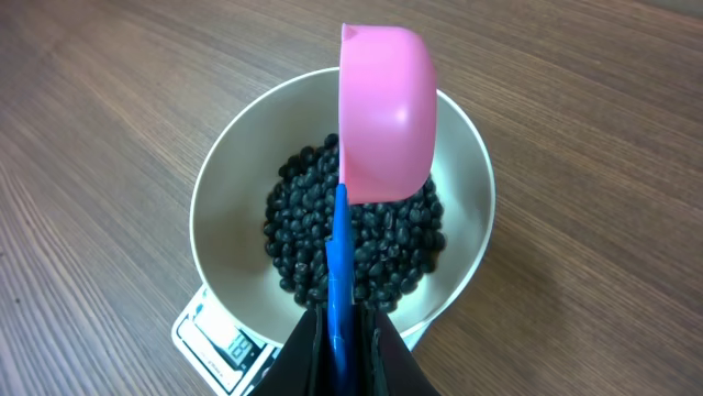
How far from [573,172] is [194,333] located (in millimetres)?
315

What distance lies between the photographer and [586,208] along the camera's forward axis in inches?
10.26

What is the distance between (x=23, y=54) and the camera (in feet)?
1.624

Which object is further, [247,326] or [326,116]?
[326,116]

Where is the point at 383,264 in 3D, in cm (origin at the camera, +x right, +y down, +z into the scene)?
(2.3, 4.2, 22.2)

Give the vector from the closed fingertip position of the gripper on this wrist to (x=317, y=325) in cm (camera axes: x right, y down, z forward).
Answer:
(-0.7, -0.6, -1.3)

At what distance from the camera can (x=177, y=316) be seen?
295 mm

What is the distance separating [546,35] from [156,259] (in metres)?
0.411

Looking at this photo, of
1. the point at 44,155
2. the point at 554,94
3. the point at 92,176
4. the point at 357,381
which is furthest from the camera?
the point at 44,155

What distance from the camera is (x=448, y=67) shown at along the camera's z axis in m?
0.335

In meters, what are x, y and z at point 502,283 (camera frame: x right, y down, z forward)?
(0.110, 0.061, 0.253)

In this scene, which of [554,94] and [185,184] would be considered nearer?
[554,94]

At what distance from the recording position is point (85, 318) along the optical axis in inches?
12.29

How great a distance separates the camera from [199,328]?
0.268m

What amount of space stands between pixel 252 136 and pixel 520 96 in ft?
0.753

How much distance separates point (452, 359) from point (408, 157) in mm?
176

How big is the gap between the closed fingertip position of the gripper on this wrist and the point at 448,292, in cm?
9.4

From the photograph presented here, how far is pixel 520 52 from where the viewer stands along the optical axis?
32.5cm

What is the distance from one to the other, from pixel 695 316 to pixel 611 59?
0.208 m

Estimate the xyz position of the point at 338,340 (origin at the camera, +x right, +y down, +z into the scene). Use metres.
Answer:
(-0.002, 0.031, 0.077)

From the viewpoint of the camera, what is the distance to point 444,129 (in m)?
0.214

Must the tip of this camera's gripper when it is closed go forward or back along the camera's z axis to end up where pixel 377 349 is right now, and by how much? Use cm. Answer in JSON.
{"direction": "back", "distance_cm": 2.4}

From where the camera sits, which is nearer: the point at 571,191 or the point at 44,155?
the point at 571,191

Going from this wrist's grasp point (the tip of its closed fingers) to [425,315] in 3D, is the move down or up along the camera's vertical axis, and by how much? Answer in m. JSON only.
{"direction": "down", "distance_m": 0.022}

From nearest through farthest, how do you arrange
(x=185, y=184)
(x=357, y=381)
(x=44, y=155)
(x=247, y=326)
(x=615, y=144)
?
1. (x=357, y=381)
2. (x=247, y=326)
3. (x=615, y=144)
4. (x=185, y=184)
5. (x=44, y=155)

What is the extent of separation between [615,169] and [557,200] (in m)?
0.050

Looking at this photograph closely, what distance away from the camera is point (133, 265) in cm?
32.3
